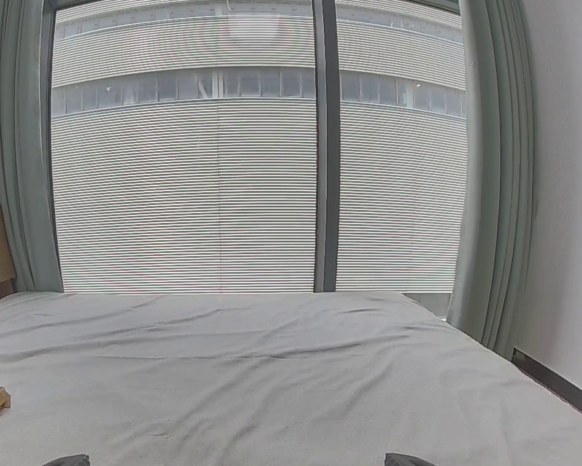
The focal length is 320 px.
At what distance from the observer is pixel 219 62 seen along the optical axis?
1519 millimetres

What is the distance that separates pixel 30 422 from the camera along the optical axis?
0.407 metres

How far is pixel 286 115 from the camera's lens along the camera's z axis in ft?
5.228

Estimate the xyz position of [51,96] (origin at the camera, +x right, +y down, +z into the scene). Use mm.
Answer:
(-1225, -798, 1376)

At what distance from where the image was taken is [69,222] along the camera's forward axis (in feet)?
4.625

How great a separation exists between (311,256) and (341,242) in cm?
18.4

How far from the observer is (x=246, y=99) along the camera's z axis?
5.097 ft

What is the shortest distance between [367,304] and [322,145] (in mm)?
768

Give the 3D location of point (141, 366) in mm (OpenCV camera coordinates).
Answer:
(-367, 323, 681)

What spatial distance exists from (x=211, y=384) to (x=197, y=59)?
59.72 inches

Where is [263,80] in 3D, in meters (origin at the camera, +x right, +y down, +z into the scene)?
(-0.119, -0.770, 1.564)

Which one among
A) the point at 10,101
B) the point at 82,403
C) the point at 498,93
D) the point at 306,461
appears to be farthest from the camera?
the point at 498,93

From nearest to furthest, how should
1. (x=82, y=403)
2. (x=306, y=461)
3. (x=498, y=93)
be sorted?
1. (x=306, y=461)
2. (x=82, y=403)
3. (x=498, y=93)

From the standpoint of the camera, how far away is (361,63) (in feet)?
5.068

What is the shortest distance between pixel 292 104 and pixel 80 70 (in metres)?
1.120

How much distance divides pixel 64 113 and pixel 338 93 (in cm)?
137.7

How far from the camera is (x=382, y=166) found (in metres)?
1.572

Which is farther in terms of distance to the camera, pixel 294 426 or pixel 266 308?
pixel 266 308

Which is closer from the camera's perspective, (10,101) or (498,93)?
(10,101)

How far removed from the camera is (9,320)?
88.6 cm

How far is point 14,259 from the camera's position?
1.238 m

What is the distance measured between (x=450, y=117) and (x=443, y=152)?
19.6 centimetres

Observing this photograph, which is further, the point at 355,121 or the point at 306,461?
the point at 355,121
